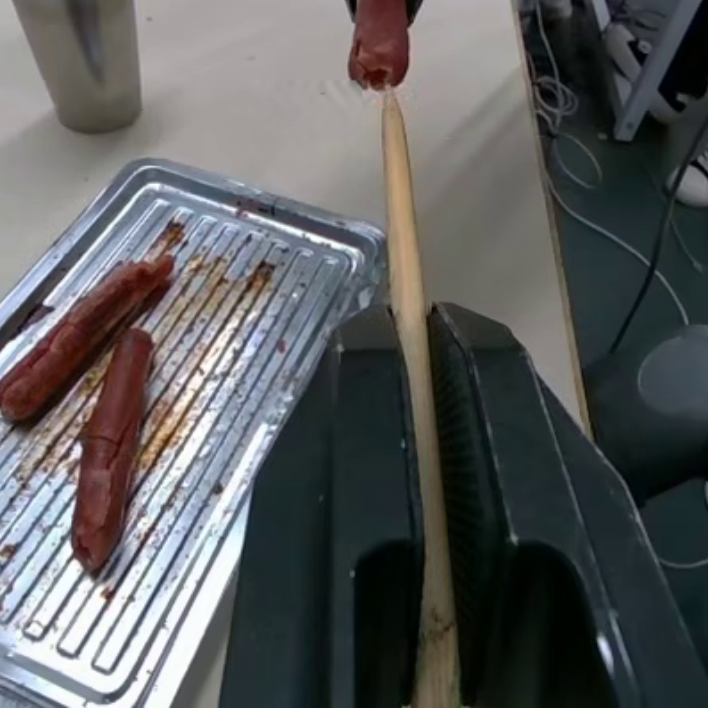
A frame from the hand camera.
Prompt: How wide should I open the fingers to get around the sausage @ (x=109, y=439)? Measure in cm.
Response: ~2cm

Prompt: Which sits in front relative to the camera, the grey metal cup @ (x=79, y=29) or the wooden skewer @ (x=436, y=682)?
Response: the wooden skewer

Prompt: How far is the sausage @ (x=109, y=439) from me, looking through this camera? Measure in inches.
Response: ~10in

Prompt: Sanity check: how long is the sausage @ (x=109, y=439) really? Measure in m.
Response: ~0.09m

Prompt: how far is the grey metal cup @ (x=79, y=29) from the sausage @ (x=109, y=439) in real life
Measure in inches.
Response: ~8in

